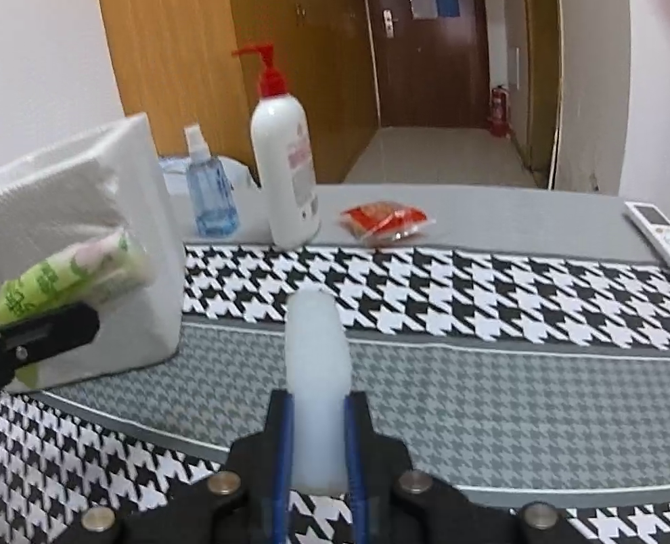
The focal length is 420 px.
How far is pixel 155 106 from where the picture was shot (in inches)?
57.90

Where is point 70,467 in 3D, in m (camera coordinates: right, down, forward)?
(-0.173, 0.126, 0.209)

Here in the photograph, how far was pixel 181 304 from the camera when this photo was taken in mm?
342

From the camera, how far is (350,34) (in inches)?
108.70

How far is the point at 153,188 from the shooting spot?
0.32 meters

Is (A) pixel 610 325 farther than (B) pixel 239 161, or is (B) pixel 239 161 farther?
(B) pixel 239 161

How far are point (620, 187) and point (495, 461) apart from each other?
4.169 feet

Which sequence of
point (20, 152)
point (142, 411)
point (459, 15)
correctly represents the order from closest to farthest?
point (142, 411)
point (20, 152)
point (459, 15)

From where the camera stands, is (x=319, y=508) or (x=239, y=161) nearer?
(x=319, y=508)

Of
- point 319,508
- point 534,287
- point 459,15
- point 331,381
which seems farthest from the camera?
point 459,15

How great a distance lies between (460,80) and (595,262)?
3.60m

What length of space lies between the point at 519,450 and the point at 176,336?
0.25 m

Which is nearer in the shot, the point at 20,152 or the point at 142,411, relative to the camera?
the point at 142,411

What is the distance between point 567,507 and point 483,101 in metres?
3.86

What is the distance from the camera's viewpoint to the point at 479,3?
2.91 meters

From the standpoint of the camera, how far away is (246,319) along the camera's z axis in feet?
1.06

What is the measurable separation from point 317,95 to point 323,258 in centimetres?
197.5

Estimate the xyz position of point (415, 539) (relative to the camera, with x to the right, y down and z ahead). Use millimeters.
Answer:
(16, 50, 65)

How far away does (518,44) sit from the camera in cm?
250.2

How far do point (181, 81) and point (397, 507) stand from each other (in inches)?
64.68

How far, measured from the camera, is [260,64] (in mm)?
1446

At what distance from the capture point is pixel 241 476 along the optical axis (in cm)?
7.8

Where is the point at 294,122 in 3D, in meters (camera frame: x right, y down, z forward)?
(-0.036, -0.136, 0.360)
